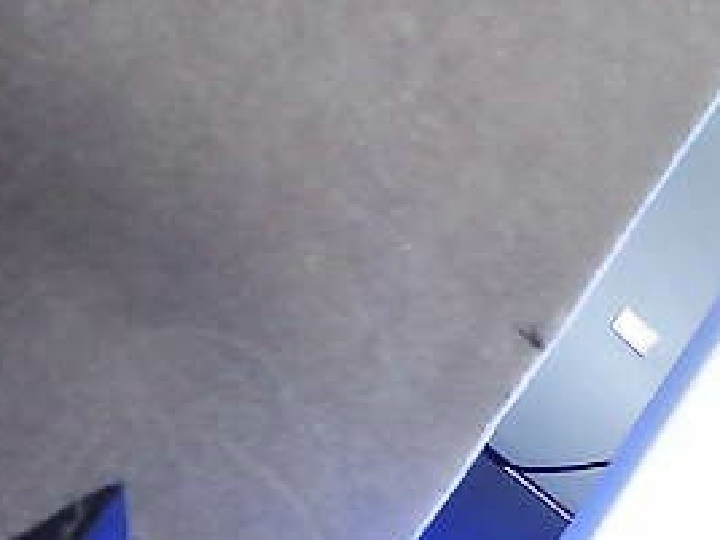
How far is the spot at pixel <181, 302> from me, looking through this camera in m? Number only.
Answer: 0.337
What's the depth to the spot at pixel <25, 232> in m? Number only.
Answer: 0.330
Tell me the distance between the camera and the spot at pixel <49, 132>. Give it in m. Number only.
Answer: 0.336
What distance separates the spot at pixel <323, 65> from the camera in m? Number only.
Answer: 0.360
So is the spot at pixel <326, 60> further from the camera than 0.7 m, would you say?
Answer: no
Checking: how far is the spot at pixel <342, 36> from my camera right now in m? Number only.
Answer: 0.363
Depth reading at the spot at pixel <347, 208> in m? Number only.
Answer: 0.354
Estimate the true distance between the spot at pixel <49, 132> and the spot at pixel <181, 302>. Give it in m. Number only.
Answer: 0.057
